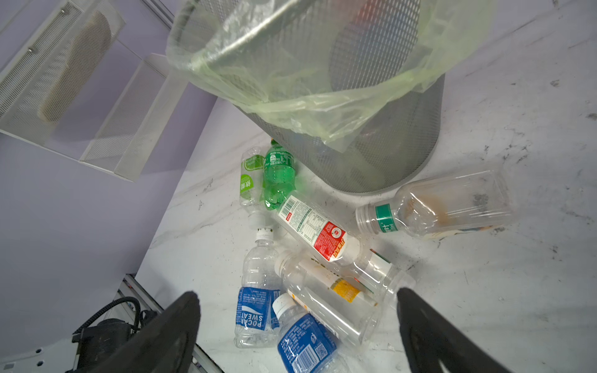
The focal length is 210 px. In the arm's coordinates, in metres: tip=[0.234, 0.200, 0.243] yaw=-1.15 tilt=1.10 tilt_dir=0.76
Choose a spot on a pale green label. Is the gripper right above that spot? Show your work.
Pale green label: at (249, 180)
Spot straight below the gripper: (388, 305)
Error right in the picture ≈ -0.213 m
Error up in the picture ≈ 0.209 m
Picture right, in the arm's axes = (cos(yaw), sin(yaw)) = (cos(-1.15), sin(-1.15)) = (0.408, -0.913)
Picture up, in the arm's axes = (-sin(yaw), cos(yaw)) = (0.913, 0.408)
Move = error right * picture right + error up * picture up = -0.213 * (0.408, -0.913) + 0.209 * (0.913, 0.408) = (0.104, 0.280) m
Goal = tip + move = (0.234, 0.200) + (0.104, 0.280) = (0.338, 0.480) m
Distance to move = sqrt(0.104^2 + 0.280^2) = 0.299 m
Lined up (within 0.02 m)? 0.299 >= 0.02, so no
